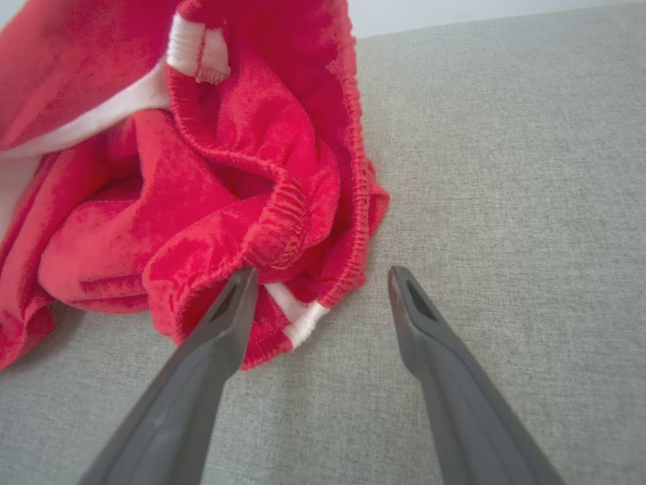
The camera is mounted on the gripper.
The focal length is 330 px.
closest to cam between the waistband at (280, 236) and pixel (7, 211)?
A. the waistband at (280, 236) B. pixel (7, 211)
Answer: A
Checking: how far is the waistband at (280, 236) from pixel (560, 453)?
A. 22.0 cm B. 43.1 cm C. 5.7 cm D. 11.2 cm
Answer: D
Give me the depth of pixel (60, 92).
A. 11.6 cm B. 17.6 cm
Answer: A
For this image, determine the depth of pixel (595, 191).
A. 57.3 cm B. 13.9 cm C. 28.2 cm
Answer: B
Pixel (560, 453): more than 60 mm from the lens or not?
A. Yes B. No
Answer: A
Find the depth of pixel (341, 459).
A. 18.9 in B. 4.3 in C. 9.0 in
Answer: B
